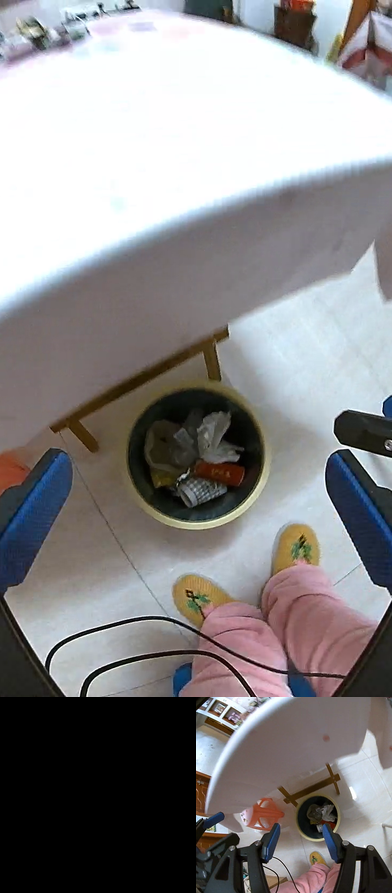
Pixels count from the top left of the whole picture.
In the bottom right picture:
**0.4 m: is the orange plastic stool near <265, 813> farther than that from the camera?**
Yes

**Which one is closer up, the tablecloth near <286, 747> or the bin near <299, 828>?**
Looks like the tablecloth.

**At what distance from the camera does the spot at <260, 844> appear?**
0.074 m from the camera.

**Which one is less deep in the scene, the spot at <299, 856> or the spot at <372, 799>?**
The spot at <372, 799>.

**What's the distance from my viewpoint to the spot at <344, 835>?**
I'd estimate 0.502 m.

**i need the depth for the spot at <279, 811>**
Estimated at 0.815 m.

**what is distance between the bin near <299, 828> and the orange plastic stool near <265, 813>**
It comes to 0.334 m.

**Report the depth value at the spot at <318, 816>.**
0.495 m, roughly.

